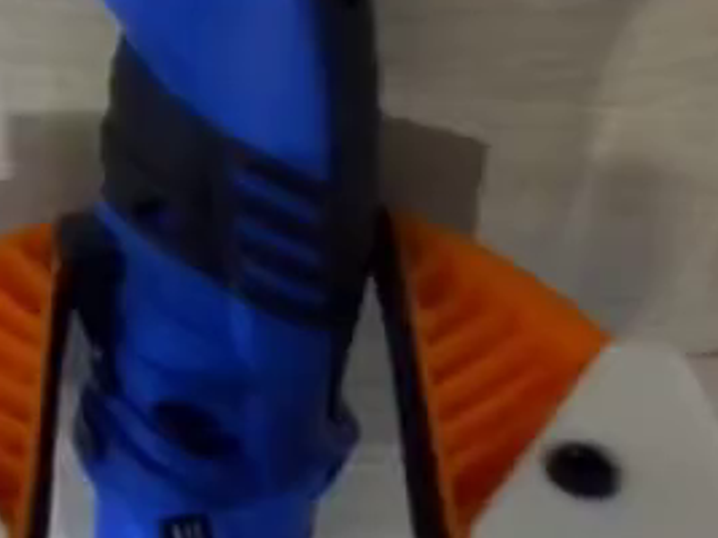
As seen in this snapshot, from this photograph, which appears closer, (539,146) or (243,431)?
(243,431)

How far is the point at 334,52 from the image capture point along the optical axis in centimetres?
15.9

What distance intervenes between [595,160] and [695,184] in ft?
0.076

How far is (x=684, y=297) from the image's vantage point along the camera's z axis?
8.97 inches

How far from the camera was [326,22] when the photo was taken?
0.537 feet

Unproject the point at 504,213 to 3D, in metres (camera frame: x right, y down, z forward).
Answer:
(0.029, -0.011, 0.206)

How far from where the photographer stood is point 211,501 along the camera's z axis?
18.7cm

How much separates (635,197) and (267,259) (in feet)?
0.294

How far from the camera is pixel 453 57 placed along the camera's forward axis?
0.184m

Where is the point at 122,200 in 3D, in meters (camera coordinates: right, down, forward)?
(-0.040, -0.011, 0.160)

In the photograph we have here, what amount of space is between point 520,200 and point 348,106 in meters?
0.054

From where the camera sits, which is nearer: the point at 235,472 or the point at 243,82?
the point at 243,82

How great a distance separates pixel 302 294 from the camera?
163 mm

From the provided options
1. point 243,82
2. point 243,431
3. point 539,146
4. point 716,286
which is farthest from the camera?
point 716,286

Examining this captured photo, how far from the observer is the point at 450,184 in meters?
0.199

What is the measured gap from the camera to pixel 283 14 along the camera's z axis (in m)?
0.161

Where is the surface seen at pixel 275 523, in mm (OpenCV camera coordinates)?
(-18, 52, 205)

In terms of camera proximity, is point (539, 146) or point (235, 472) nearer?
point (235, 472)

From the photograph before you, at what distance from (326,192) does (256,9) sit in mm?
32

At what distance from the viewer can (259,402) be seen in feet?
0.561

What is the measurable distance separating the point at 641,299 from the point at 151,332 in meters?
0.114

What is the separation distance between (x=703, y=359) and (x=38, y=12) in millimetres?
167

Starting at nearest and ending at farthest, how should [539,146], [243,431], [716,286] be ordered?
[243,431]
[539,146]
[716,286]
